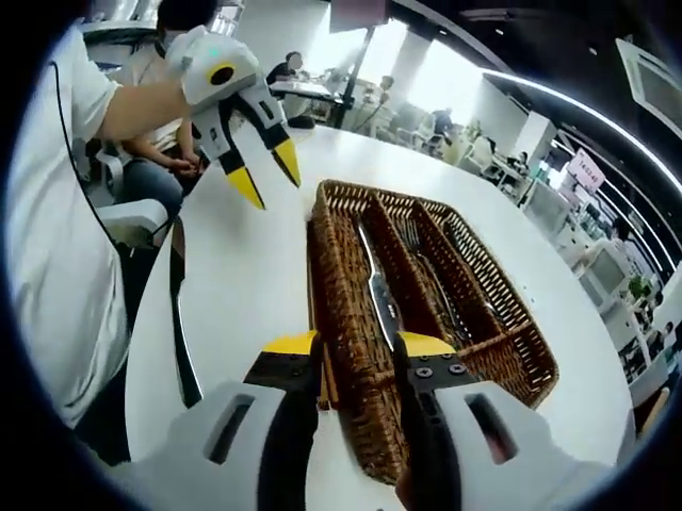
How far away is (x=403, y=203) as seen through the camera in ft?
1.173

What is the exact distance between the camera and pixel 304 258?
25.4 cm

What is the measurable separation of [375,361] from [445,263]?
0.169 meters

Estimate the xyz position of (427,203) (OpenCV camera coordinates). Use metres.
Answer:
(0.129, -0.061, 0.371)

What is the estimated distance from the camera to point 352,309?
0.536 ft

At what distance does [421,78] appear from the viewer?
3.123m

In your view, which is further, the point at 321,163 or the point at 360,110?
the point at 360,110

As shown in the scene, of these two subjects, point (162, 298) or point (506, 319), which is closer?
point (162, 298)

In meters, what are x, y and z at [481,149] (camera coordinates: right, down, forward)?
(1.957, -1.369, 2.857)

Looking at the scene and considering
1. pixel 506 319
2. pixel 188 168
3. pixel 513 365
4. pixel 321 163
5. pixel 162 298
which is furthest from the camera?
pixel 188 168

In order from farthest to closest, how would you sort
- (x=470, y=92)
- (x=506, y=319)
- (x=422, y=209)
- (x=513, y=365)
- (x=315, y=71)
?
1. (x=470, y=92)
2. (x=315, y=71)
3. (x=422, y=209)
4. (x=506, y=319)
5. (x=513, y=365)

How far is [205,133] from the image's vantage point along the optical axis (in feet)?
0.567

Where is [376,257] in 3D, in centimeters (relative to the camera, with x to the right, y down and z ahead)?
(3.1, 2.2, 28.6)

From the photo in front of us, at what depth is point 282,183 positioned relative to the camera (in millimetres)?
358

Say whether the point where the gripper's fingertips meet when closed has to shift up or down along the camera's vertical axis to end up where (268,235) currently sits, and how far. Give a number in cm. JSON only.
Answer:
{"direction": "up", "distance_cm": 6.0}

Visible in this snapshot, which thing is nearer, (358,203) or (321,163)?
(358,203)

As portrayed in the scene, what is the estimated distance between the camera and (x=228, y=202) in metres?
0.278

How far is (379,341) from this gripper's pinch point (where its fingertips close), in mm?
82

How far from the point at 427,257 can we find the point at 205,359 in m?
0.301

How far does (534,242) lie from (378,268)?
724mm

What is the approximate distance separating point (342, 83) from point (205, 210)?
0.749 meters

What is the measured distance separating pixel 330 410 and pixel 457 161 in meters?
3.727

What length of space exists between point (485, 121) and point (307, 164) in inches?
198.05

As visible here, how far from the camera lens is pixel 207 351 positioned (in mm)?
139

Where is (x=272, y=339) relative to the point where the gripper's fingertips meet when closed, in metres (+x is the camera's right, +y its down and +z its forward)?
(-0.080, 0.030, 0.044)

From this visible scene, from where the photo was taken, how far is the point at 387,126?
8.730 ft

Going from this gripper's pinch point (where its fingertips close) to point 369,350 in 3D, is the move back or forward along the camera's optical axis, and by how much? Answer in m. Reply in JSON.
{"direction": "forward", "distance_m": 0.059}
